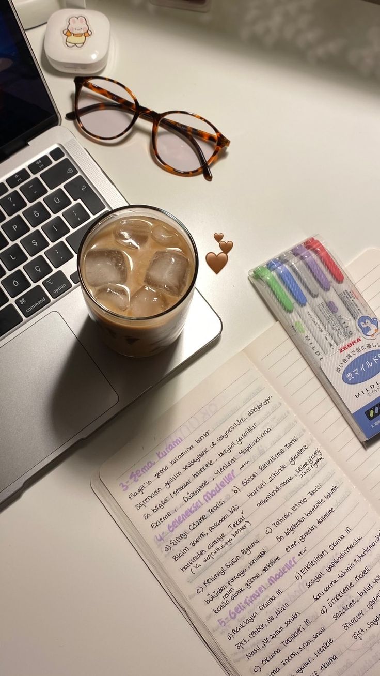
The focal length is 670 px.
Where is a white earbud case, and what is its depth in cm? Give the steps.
Position in the image: (77, 41)
Edges: (58, 10), (98, 72)
Span in pixels = sqrt((98 - 58)^2 + (72 - 10)^2) = 74 px
True span ≈ 6.1 cm
Depth = focal length * true span / span in pixels = 670 * 6.1 / 74 = 55.2 cm
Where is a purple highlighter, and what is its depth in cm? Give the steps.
Position in the image: (329, 296)
Edges: (300, 244), (348, 337)
Span in pixels = sqrt((348 - 300)^2 + (337 - 244)^2) = 105 px
True span ≈ 8.1 cm
Depth = focal length * true span / span in pixels = 670 * 8.1 / 105 = 51.7 cm
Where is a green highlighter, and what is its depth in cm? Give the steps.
Position in the image: (279, 297)
Edges: (258, 267), (305, 333)
Span in pixels = sqrt((305 - 258)^2 + (333 - 267)^2) = 81 px
True span ≈ 6.2 cm
Depth = focal length * true span / span in pixels = 670 * 6.2 / 81 = 51.3 cm
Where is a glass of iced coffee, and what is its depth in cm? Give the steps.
Position in the image: (138, 278)
Edges: (136, 204), (141, 356)
Span in pixels = sqrt((141 - 136)^2 + (356 - 204)^2) = 152 px
True span ≈ 10.3 cm
Depth = focal length * true span / span in pixels = 670 * 10.3 / 152 = 45.4 cm
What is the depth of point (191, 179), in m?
0.549
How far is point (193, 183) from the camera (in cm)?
54.8
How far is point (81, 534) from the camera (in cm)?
48.2
